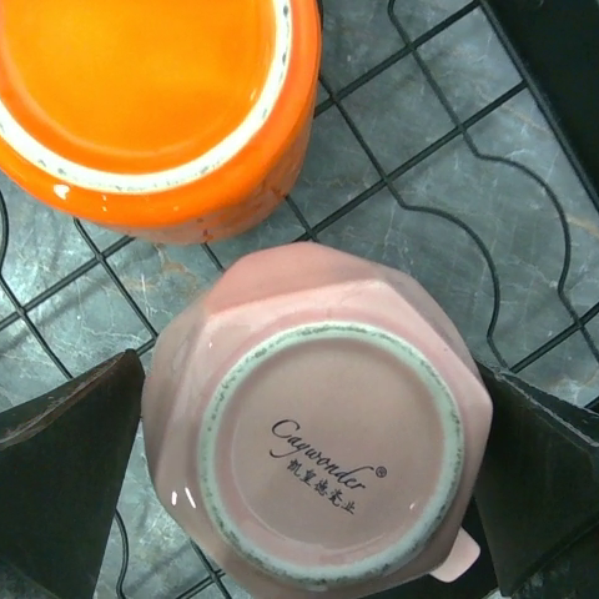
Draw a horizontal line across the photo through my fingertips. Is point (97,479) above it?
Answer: No.
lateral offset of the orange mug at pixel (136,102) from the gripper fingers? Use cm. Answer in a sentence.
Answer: Taken left-right from the claw, the orange mug at pixel (136,102) is located 3.4 centimeters left.
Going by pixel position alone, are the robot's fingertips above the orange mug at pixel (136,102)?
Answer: No.
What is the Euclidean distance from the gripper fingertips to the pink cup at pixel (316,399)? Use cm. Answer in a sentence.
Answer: The gap between the jaw tips and the pink cup at pixel (316,399) is about 5.3 centimeters.
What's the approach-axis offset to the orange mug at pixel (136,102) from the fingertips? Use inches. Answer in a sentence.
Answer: Moving straight along its axis, the tool tip reaches the level of the orange mug at pixel (136,102) after 1.0 inches.
